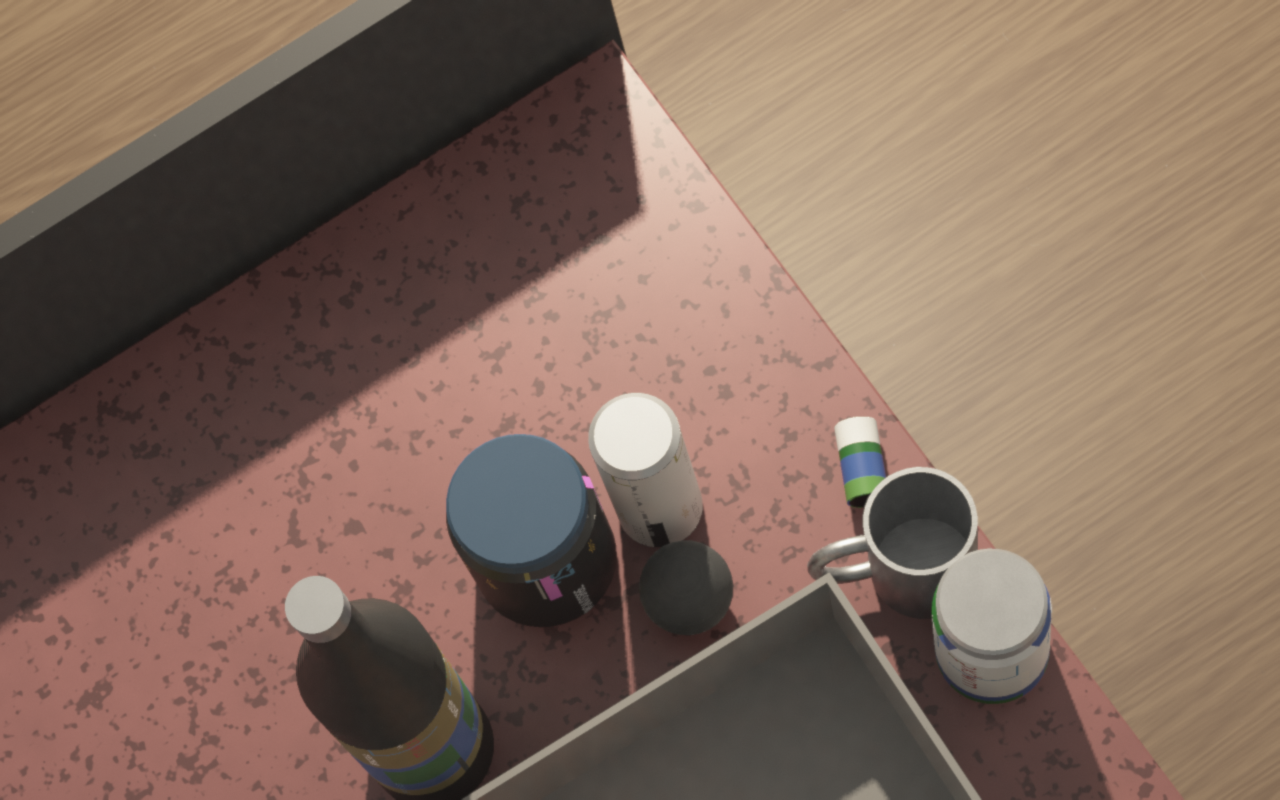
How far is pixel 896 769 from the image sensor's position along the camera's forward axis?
158.1 centimetres

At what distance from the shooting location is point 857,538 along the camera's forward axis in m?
1.56

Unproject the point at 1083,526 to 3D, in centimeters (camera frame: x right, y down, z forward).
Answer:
(39.0, 11.1, 236.2)

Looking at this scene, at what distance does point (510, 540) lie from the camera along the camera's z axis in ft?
5.05

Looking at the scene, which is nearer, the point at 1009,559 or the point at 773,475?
the point at 1009,559

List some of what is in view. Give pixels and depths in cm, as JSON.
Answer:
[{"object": "ball", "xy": [686, 587], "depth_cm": 158.2}, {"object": "jar", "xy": [531, 530], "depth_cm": 154.1}]

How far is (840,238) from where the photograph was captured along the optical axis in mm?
2490

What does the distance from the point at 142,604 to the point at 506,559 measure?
27.8cm

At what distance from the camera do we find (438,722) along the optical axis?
148.4 centimetres

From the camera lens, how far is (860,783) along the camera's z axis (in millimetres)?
1580

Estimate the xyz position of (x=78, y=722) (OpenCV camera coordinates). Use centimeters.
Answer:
(-34.6, 19.9, 165.8)

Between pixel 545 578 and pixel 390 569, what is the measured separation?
154 mm

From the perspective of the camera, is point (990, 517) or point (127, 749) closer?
point (127, 749)

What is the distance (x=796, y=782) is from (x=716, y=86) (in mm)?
1109

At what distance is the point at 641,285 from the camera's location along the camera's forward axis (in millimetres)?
1716

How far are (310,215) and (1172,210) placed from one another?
98.7 centimetres

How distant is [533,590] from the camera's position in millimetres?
1566
